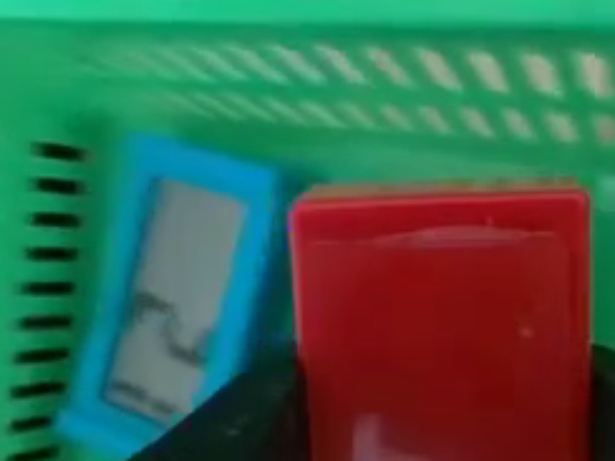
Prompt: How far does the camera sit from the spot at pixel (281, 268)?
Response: 141 millimetres

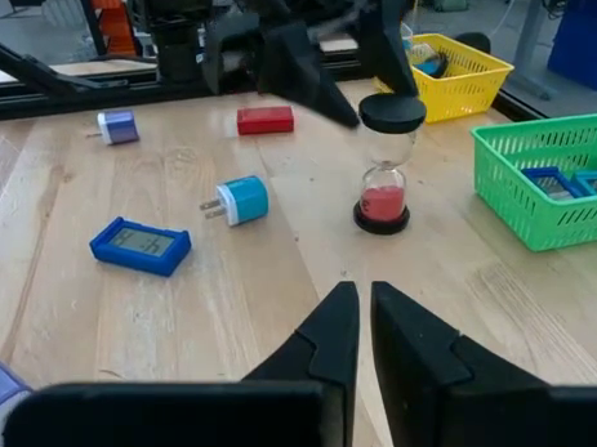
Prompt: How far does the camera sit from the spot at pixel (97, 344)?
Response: 258 millimetres

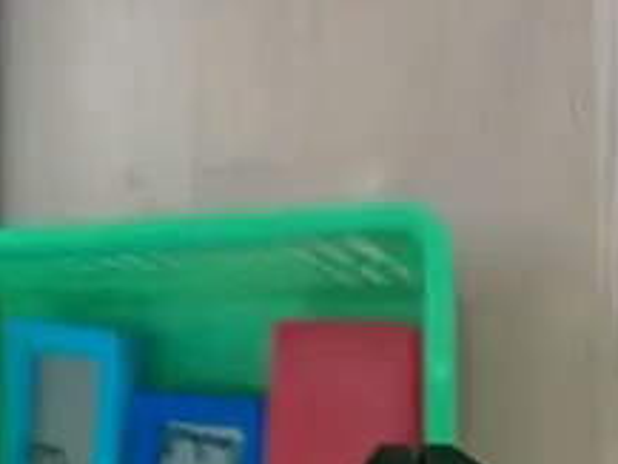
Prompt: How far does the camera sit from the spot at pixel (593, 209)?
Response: 187 millimetres

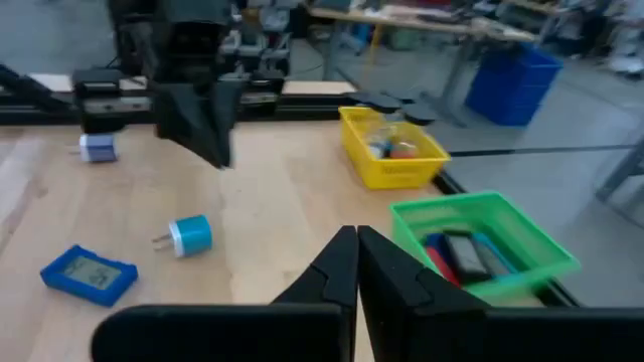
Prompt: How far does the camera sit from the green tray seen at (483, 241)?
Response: 366 millimetres

